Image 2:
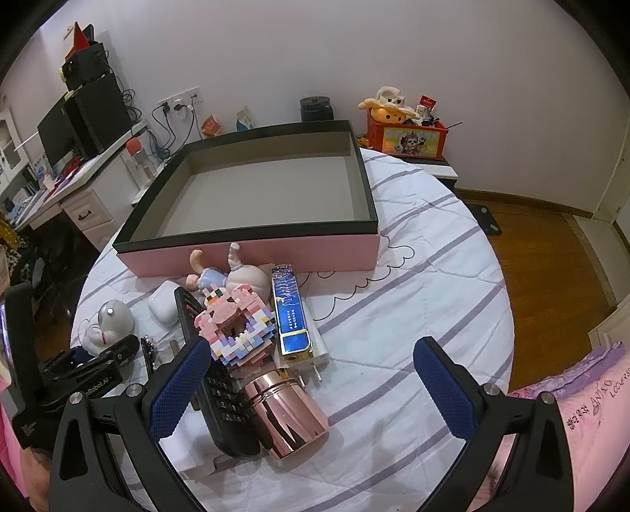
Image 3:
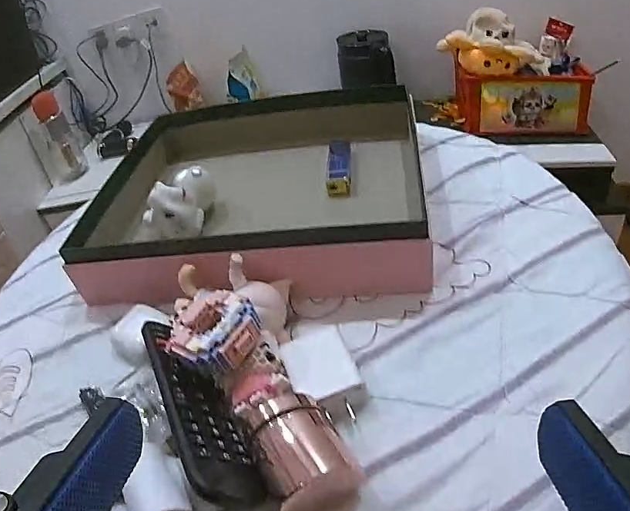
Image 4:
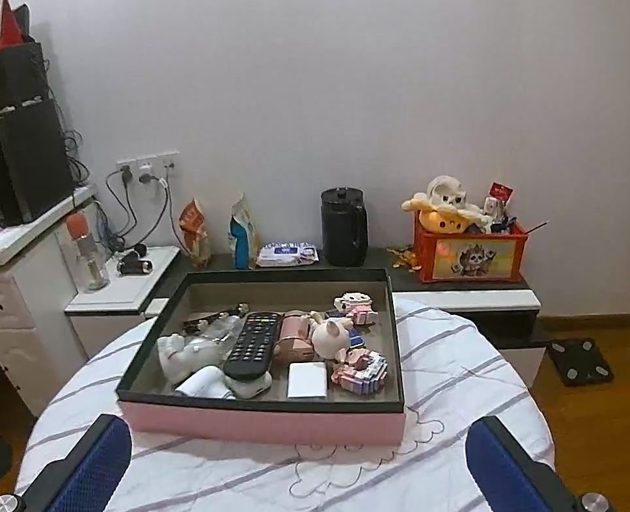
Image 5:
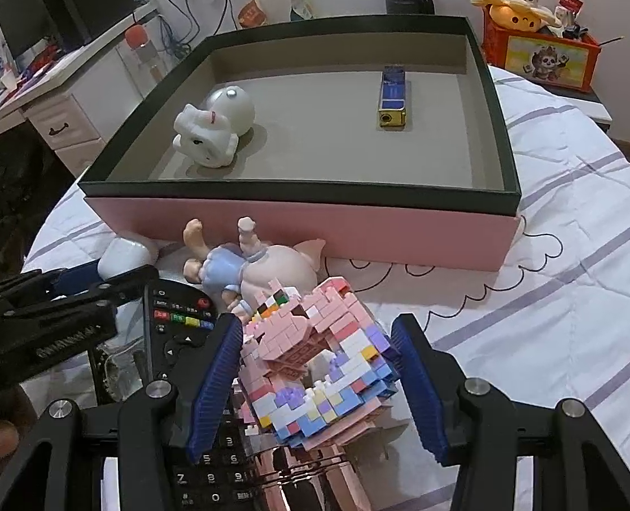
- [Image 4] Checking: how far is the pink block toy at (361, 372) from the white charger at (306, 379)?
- 2 inches
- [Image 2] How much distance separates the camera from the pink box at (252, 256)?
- 8 inches
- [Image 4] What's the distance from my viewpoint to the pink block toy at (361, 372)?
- 16 inches
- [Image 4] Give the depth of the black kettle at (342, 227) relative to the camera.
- 47 inches
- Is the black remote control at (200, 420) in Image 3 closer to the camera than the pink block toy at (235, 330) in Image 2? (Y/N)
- N
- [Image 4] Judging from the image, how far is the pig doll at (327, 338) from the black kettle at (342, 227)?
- 32 inches
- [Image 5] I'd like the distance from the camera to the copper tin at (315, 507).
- 4 inches
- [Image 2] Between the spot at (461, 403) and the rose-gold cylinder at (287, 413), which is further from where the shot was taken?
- the rose-gold cylinder at (287, 413)
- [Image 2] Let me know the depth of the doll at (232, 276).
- 8 inches
